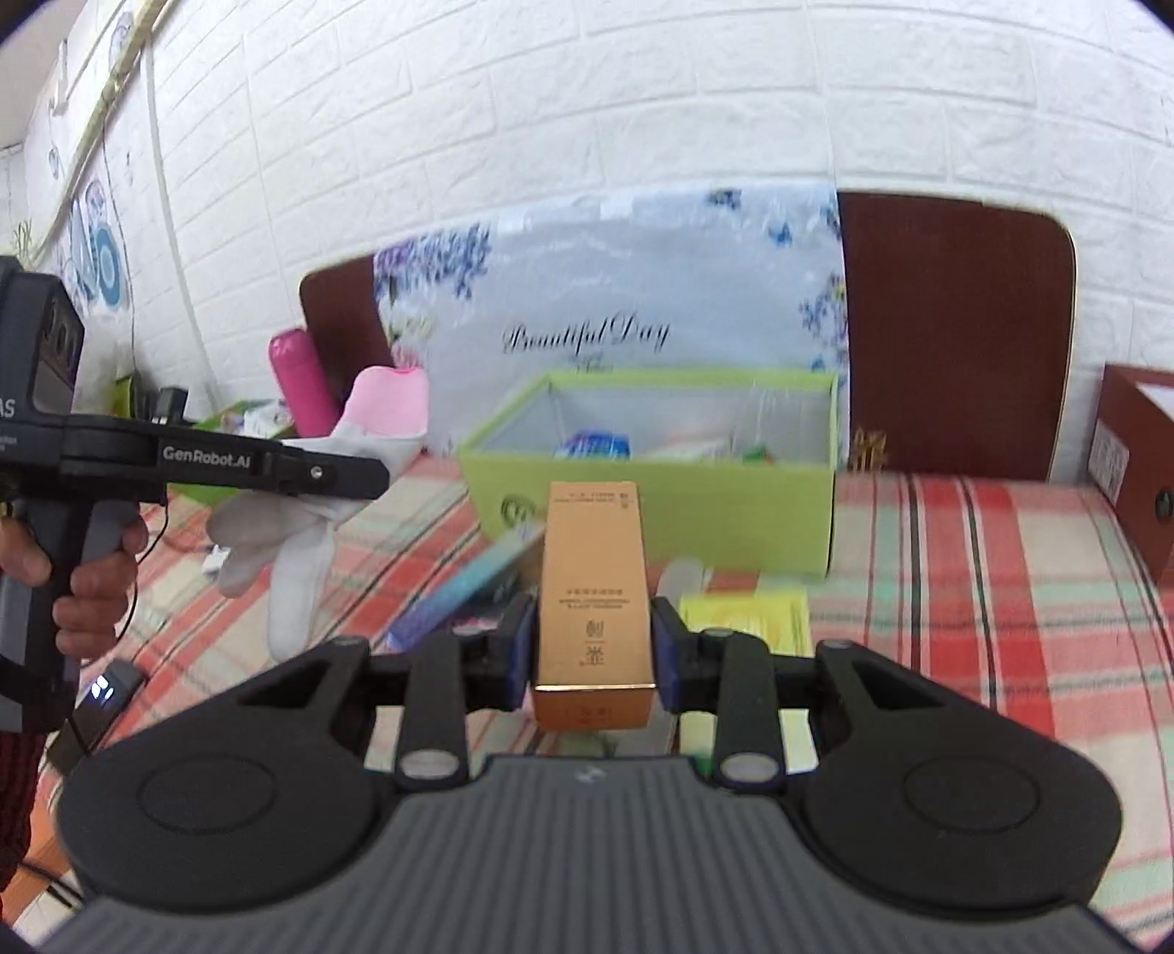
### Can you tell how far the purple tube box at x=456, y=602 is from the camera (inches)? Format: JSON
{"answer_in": 13.3}

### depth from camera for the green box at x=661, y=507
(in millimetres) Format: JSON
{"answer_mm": 365}

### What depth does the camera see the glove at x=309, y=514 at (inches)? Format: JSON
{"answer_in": 8.0}

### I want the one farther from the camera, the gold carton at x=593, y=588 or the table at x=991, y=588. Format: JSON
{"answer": "table"}

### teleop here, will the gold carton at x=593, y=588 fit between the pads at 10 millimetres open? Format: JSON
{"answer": false}

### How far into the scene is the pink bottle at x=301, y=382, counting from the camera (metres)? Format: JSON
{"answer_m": 0.616}

